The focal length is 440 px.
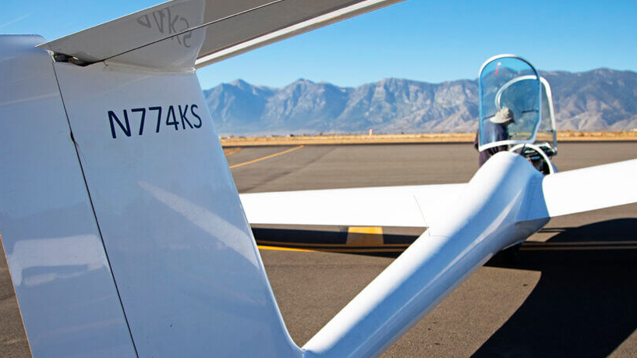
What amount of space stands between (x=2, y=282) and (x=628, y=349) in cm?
679

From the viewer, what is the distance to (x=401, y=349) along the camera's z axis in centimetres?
356

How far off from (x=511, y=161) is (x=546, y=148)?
2270 millimetres

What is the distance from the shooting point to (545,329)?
12.3ft

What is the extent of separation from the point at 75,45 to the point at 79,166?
346 mm

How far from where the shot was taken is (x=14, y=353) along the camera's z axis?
383cm

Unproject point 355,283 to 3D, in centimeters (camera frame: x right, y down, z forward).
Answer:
(43, 122, 507)

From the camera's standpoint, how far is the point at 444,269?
2.85 meters

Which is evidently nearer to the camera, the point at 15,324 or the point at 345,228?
the point at 15,324

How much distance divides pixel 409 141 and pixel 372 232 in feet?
112

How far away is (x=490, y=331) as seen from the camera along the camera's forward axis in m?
3.78

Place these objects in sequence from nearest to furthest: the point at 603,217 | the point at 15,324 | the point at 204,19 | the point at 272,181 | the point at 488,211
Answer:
the point at 204,19
the point at 488,211
the point at 15,324
the point at 603,217
the point at 272,181

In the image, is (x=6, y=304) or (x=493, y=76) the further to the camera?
(x=493, y=76)

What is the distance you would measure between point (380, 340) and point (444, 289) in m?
0.73

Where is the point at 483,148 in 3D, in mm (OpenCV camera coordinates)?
(2378, -435, 6196)

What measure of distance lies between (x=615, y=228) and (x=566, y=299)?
11.6ft

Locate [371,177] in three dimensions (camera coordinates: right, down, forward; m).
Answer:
(1.75, -0.05, 14.26)

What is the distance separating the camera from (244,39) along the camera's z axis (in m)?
1.45

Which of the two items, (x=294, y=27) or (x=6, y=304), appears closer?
(x=294, y=27)

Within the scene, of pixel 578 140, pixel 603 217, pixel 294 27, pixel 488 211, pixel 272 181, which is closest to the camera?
pixel 294 27

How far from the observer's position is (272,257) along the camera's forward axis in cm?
625

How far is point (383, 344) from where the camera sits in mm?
2288

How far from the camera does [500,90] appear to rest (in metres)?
6.25
